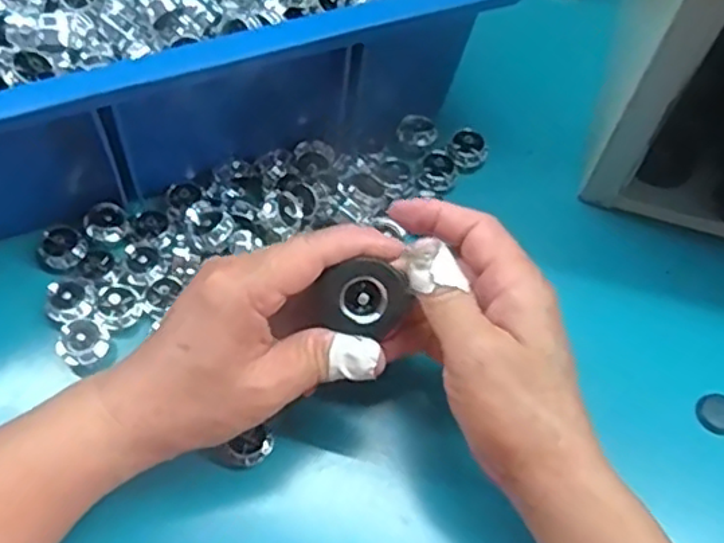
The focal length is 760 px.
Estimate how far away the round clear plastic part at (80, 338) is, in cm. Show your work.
Opposite edges: (56, 344), (110, 344)
Real span ~ 2.7 cm
Apparent span = 110 - 56 = 54 px
Distance from the camera = focal length * real span / apparent span = 760 * 2.7 / 54 = 38.0 cm
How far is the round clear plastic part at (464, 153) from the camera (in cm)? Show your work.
Opposite edges: (466, 128), (466, 173)
Real span ~ 2.7 cm
Apparent span = 173 - 128 = 45 px
Distance from the camera = focal length * real span / apparent span = 760 * 2.7 / 45 = 45.6 cm
